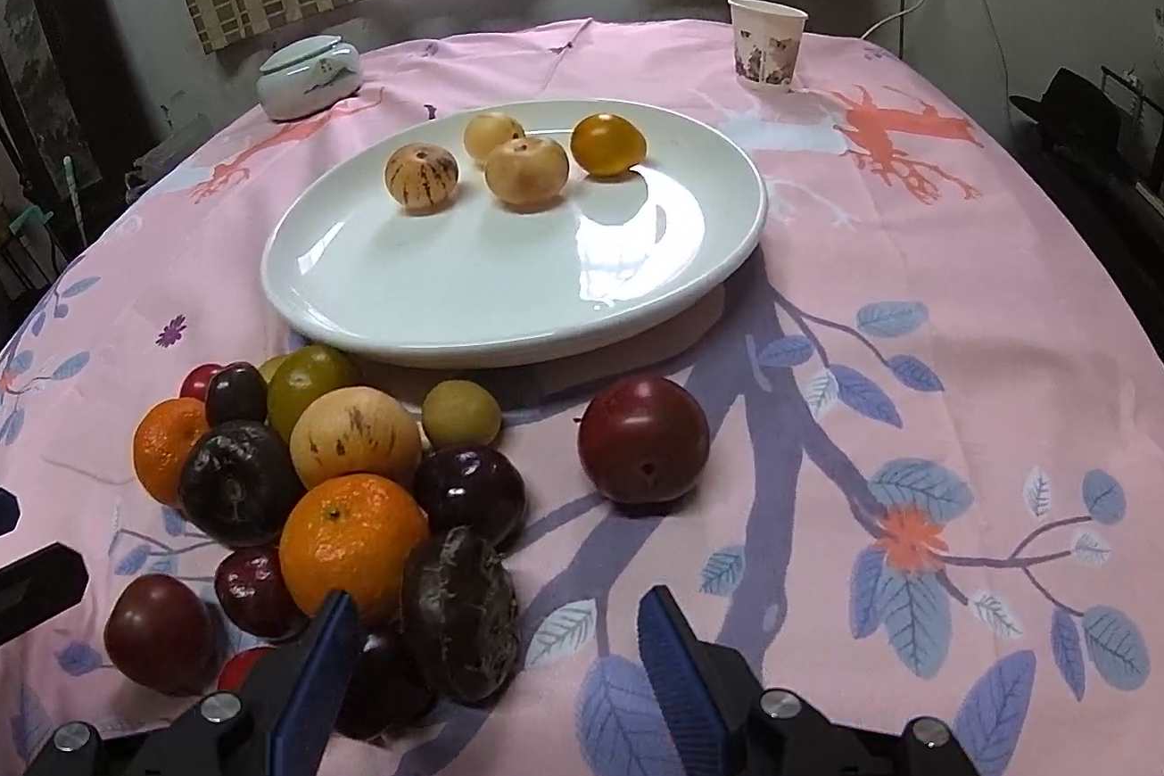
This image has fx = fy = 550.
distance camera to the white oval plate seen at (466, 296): 24.1 cm
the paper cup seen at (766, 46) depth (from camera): 32.8 cm
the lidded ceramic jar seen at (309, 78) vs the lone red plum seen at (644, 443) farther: The lidded ceramic jar
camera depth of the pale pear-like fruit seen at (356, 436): 15.7 cm
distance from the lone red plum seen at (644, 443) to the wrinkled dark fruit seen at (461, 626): 7.1 cm
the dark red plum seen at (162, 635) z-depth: 14.2 cm
